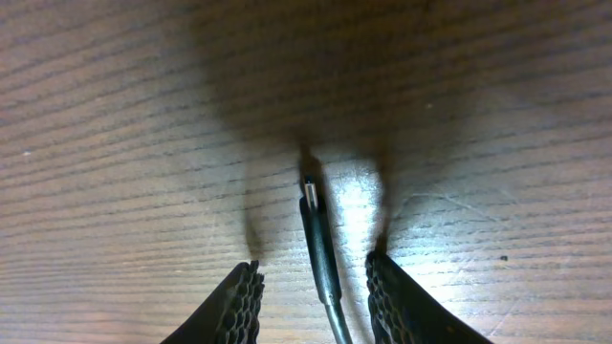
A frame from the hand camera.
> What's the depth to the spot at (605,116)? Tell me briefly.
Looks like 6.0 centimetres.
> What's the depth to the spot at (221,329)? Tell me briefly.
Looks like 6.8 centimetres.
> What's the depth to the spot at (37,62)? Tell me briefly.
Looks like 7.0 centimetres.
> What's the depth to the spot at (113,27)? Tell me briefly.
Looks like 6.3 centimetres.
